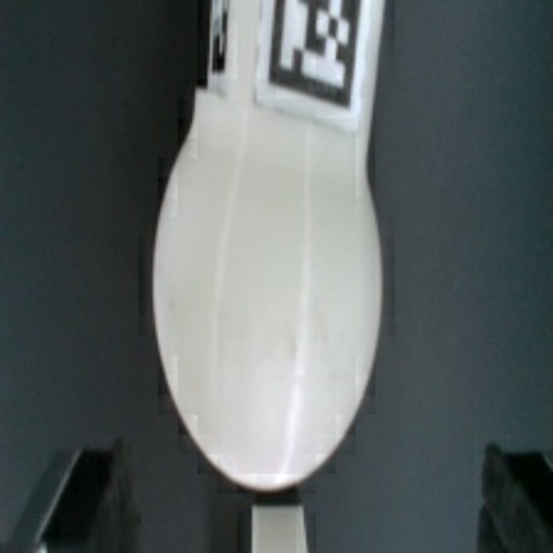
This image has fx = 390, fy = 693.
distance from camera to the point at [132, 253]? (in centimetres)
Roughly 13.4 centimetres from the viewpoint.
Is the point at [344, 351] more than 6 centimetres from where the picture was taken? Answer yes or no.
yes
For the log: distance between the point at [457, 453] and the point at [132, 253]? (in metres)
0.135 metres
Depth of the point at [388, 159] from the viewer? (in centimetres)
Depth: 13.4 centimetres.
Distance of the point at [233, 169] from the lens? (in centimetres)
Roughly 8.0 centimetres from the viewpoint.
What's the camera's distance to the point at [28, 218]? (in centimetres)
It's about 12.9 centimetres away.
